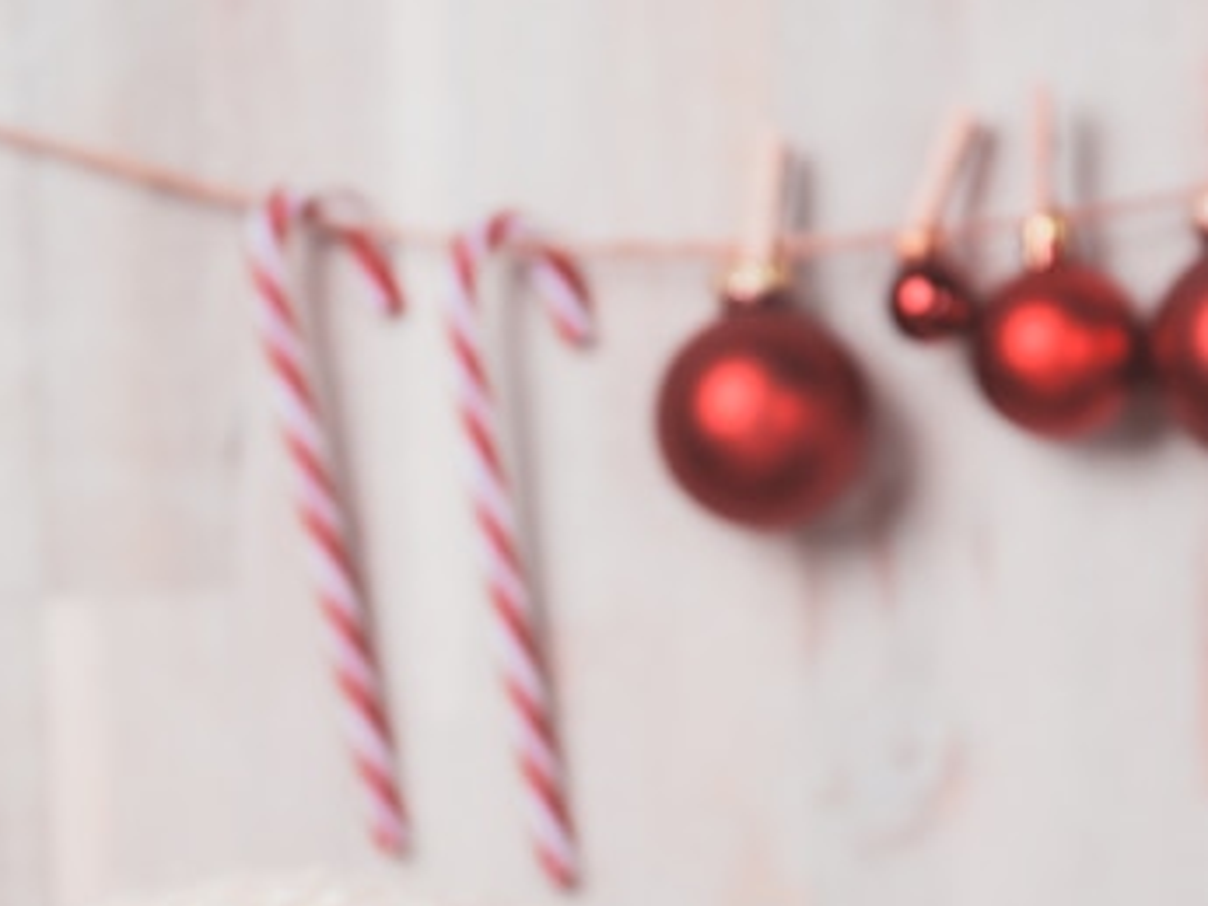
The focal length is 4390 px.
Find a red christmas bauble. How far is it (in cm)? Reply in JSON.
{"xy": [765, 414], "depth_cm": 101.2}
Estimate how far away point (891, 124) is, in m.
1.040
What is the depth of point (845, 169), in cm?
104.7
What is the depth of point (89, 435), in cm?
115.4
